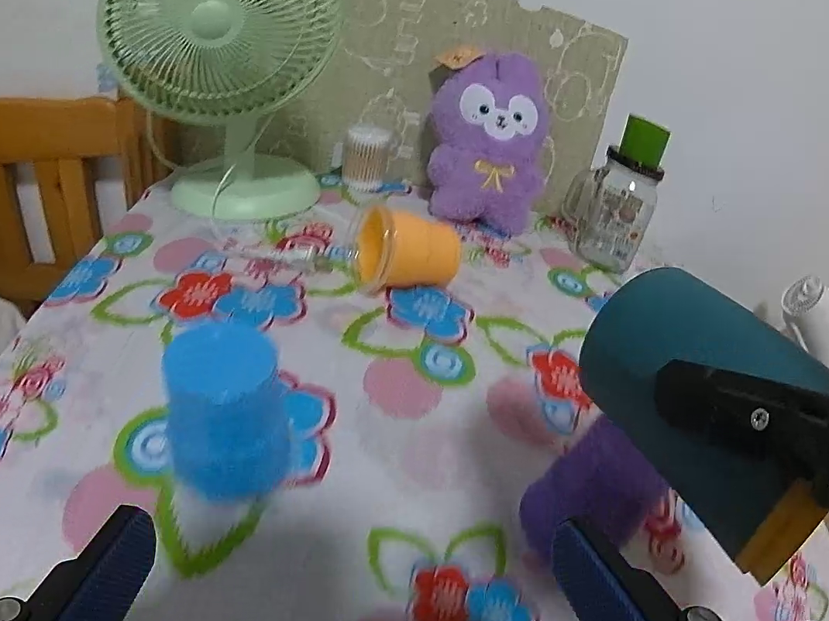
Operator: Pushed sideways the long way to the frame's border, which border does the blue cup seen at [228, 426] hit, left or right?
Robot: Right
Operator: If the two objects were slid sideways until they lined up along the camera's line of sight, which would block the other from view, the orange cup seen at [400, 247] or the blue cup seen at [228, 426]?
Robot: The blue cup
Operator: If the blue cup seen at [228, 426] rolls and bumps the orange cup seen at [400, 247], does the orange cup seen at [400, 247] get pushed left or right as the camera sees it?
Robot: Right
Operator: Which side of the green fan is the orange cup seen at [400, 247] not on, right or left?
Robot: Left
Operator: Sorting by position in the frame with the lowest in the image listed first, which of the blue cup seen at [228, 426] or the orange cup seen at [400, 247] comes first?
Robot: The blue cup
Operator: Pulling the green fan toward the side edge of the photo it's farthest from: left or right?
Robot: Right
